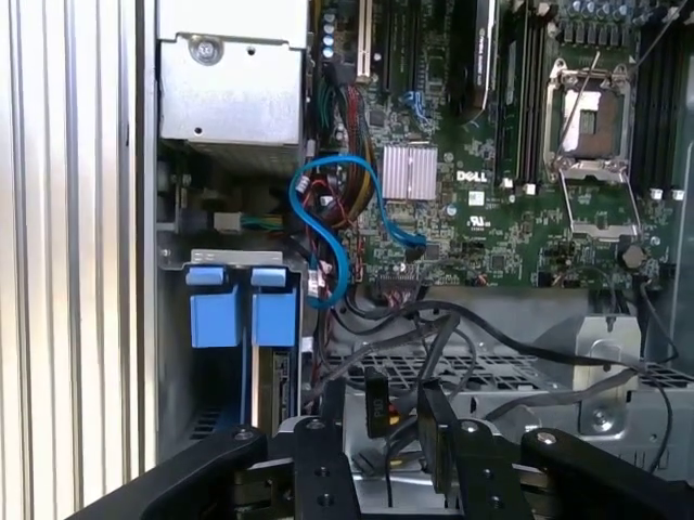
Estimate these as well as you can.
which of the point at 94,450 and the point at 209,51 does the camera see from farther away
The point at 94,450 lies farther out.

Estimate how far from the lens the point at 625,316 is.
Roughly 299 millimeters from the viewpoint.

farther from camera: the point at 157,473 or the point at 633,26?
the point at 633,26

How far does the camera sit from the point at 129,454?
It's roughly 359 millimeters from the lens.

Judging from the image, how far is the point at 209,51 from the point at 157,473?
About 174 millimeters apart.

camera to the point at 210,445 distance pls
102 millimeters.

